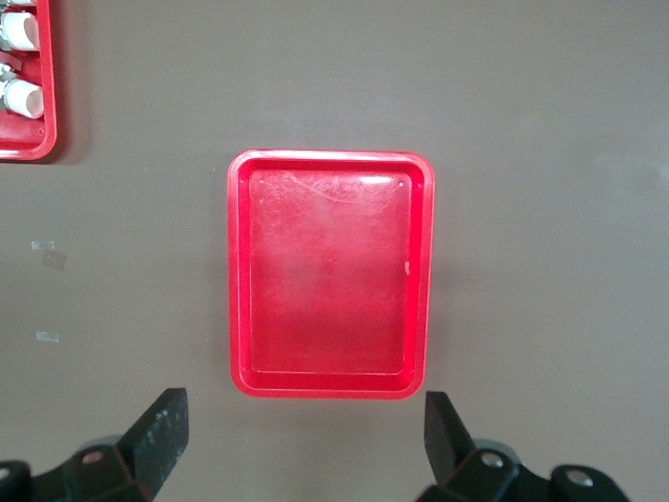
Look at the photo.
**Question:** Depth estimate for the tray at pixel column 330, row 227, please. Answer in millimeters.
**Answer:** 552 mm

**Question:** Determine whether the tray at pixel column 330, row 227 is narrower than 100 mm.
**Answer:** no

